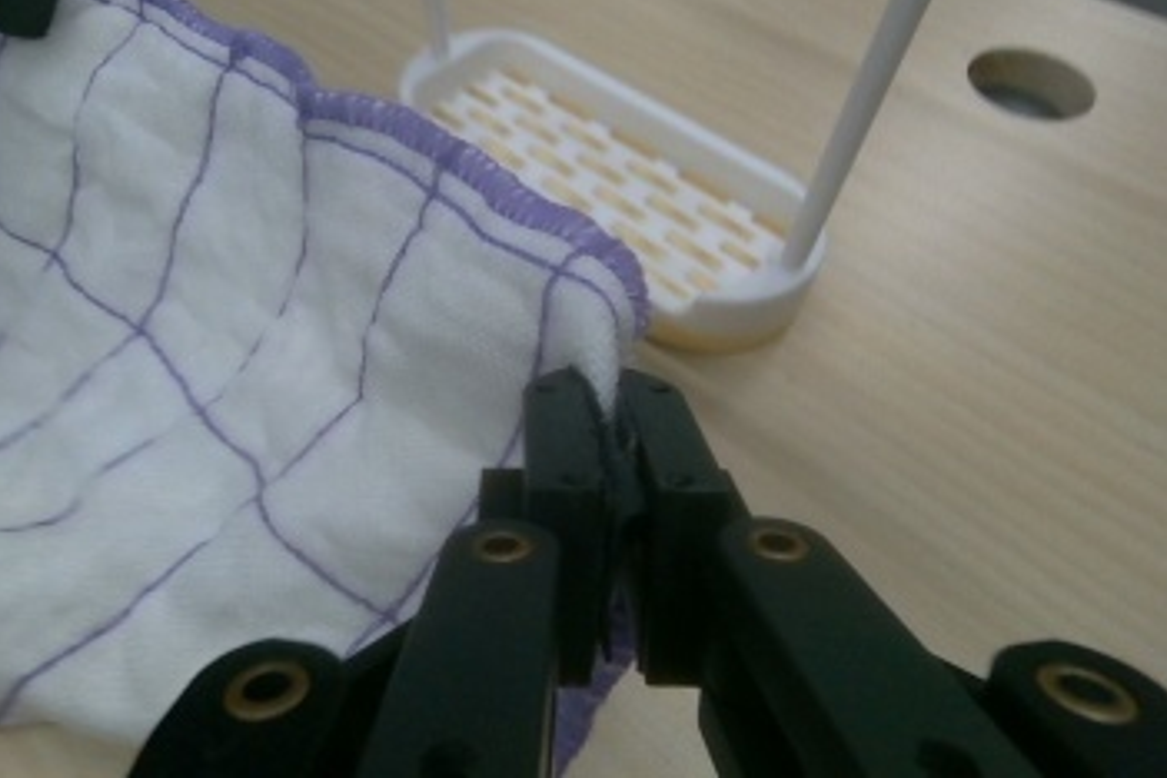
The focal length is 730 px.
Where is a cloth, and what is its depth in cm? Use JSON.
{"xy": [157, 450], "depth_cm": 20.3}
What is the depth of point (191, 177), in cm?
19.6
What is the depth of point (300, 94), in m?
0.17
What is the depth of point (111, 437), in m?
0.21
